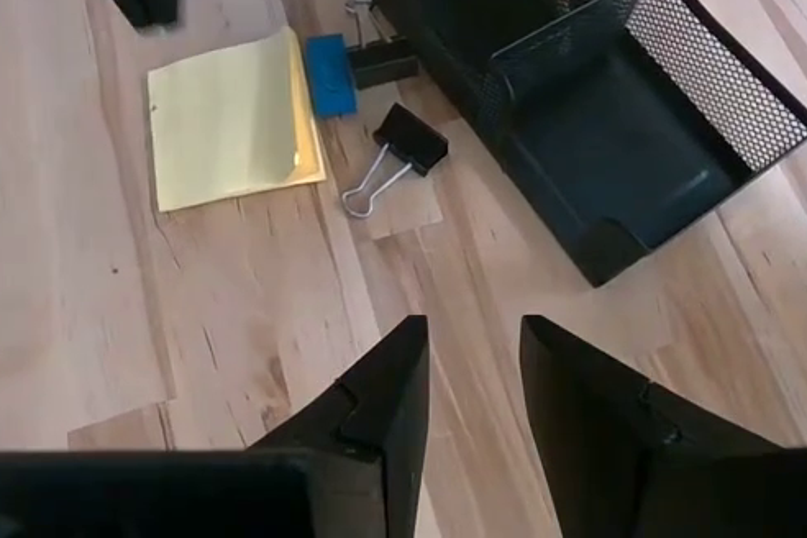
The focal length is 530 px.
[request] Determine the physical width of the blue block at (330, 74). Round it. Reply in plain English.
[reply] The real width of the blue block at (330, 74) is roughly 0.02 meters.
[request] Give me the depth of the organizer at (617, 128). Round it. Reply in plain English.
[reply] Seen from the camera, the organizer at (617, 128) lies at a depth of 0.27 meters.
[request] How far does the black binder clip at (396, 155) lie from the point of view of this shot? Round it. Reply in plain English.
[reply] The photo places the black binder clip at (396, 155) at a depth of 0.26 meters.
